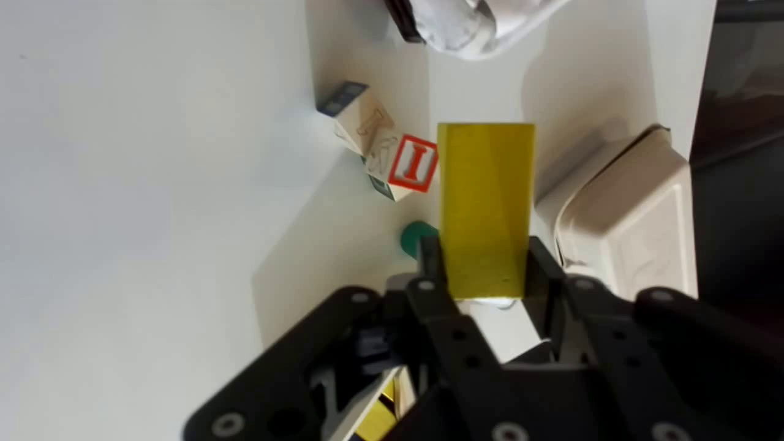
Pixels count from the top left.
To fit around the yellow block located at <487, 189>, the fingers should spread 29 millimetres.
Measured along its longest side, the yellow block located at <487, 189> is about 59 millimetres.
Looking at the yellow block located at <487, 189> and the red-marked block located at <401, 160>, what sits nearer the lens is the yellow block.
